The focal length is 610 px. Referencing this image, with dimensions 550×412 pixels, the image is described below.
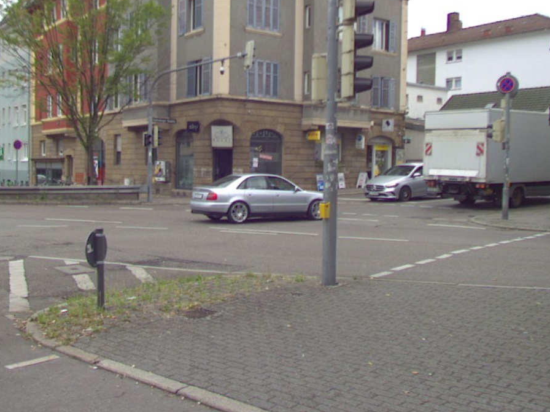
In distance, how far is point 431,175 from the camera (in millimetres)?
23067

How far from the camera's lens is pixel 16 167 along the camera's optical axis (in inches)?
2016

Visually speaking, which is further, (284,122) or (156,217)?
(284,122)

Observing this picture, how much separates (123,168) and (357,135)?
13.8 meters

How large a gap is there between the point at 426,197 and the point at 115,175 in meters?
20.2

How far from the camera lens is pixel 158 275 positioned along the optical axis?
9.57 meters

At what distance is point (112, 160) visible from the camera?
37.1m

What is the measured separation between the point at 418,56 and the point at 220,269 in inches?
2340

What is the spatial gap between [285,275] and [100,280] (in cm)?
285

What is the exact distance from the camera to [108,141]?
3745cm

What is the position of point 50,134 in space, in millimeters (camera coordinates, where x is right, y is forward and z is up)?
(-16432, 43011, 5077)

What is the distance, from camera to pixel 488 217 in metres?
20.1

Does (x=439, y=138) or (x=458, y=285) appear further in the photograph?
(x=439, y=138)

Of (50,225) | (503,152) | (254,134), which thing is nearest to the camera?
(50,225)

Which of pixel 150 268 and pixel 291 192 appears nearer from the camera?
pixel 150 268

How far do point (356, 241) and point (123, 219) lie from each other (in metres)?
8.72

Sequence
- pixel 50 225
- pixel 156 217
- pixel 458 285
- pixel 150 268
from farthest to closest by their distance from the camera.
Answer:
pixel 156 217 > pixel 50 225 > pixel 150 268 > pixel 458 285

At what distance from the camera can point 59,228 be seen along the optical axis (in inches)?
652

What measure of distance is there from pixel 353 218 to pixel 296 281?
11573mm

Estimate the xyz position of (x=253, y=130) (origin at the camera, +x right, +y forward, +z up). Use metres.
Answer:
(-1.09, 29.71, 3.55)

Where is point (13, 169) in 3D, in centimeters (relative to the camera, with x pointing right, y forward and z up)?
(-2323, 5213, 312)

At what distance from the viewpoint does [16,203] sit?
25.2 metres

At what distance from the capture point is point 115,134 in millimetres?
36642
